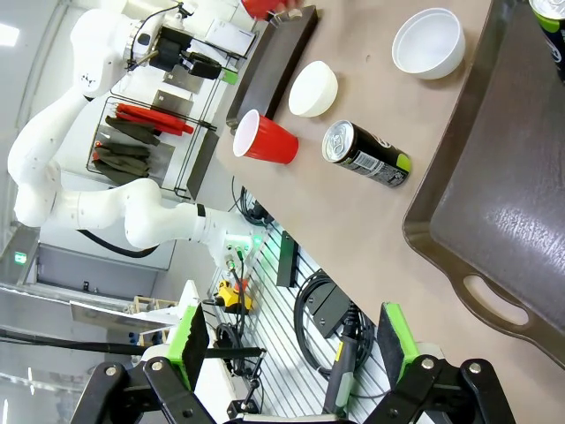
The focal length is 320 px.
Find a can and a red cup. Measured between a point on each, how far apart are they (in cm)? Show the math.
Can: at (350, 147), depth ≈ 33.8 cm
Red cup: at (259, 139), depth ≈ 56.3 cm
Difference in the image plane ≈ 13.4 cm
Depth difference = 56.3 - 33.8 = 22.5 cm
Straight-line distance = √(difference in the image plane² + depth difference²) = √(13.4² + 22.5²) = 26.2 cm
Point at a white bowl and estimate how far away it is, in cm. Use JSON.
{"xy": [428, 46], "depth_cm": 39.0}
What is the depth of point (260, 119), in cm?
56.5
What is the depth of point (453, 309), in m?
0.307
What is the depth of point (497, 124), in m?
0.297
